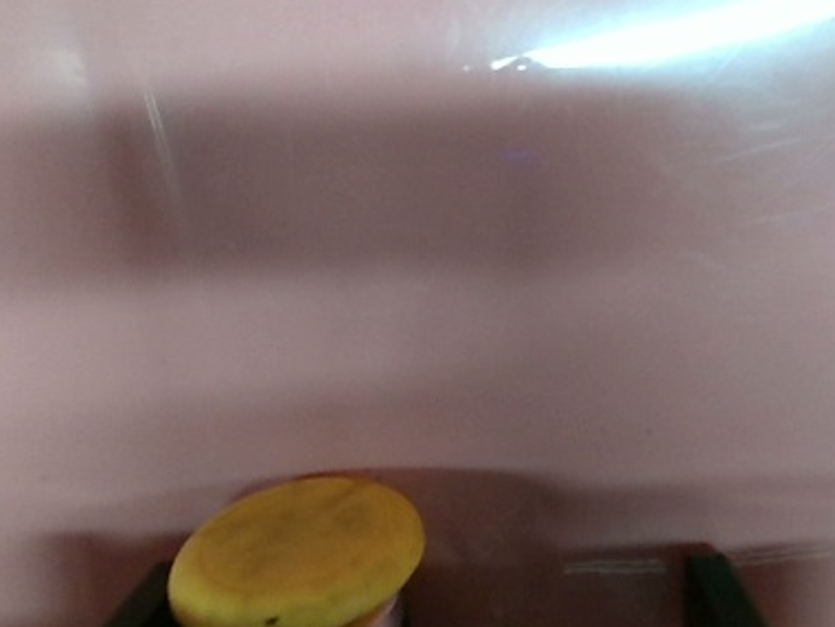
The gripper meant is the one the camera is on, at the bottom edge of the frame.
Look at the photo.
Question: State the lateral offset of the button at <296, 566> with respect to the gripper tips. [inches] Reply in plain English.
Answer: In the left-right direction, the button at <296, 566> is displaced from the claw by 0.8in to the left.

